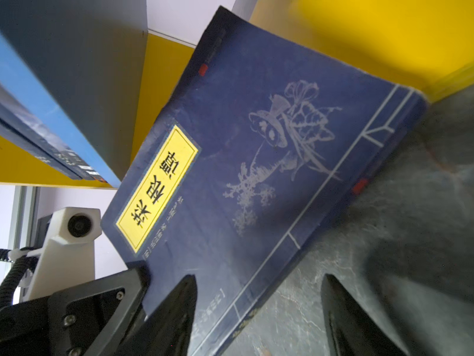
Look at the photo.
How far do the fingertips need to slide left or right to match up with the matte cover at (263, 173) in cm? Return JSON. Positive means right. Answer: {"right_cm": 0.4}
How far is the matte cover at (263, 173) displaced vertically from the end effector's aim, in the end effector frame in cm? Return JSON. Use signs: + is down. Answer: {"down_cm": -4.0}
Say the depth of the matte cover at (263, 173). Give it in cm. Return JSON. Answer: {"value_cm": 10.4}
